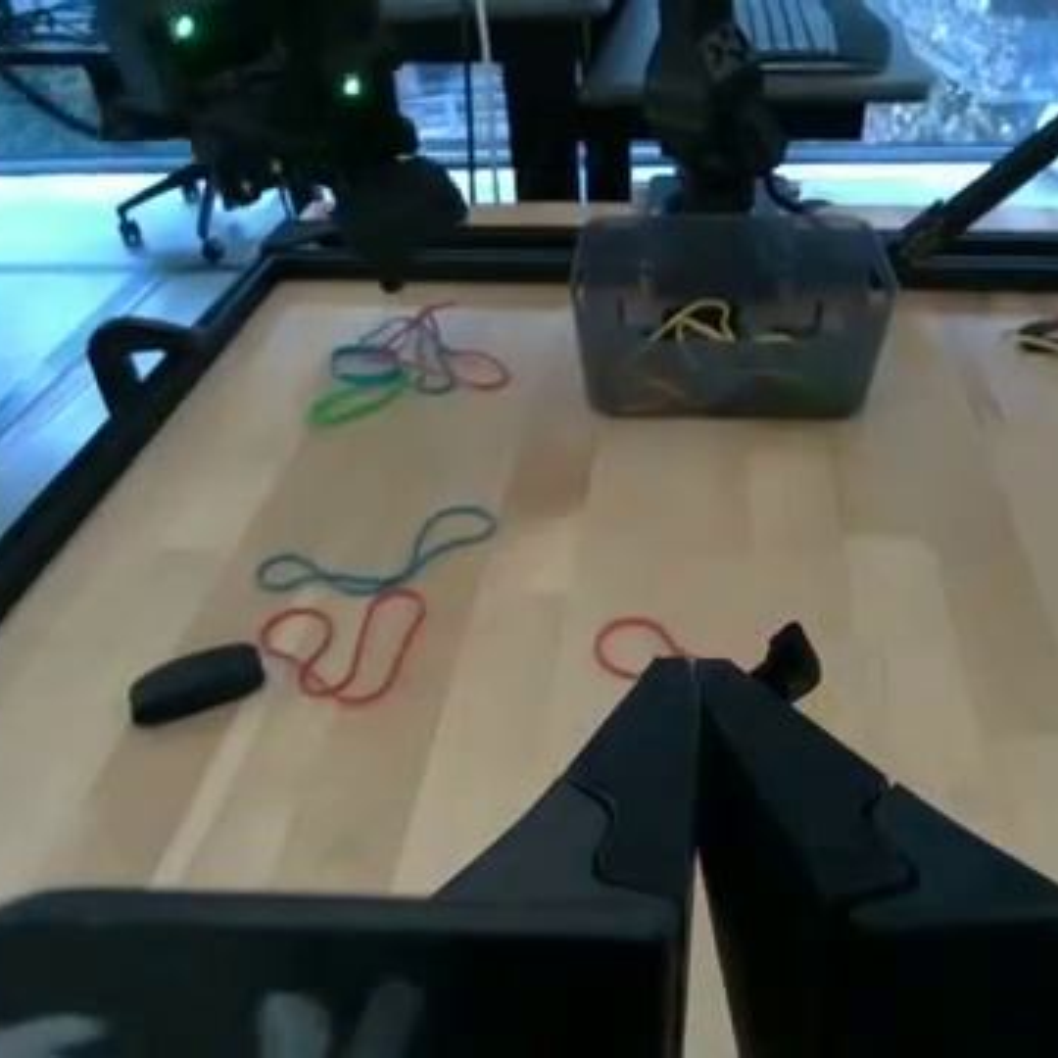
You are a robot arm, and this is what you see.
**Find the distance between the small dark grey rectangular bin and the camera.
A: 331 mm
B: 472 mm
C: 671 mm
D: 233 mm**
C: 671 mm

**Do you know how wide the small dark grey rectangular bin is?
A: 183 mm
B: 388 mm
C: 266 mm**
A: 183 mm

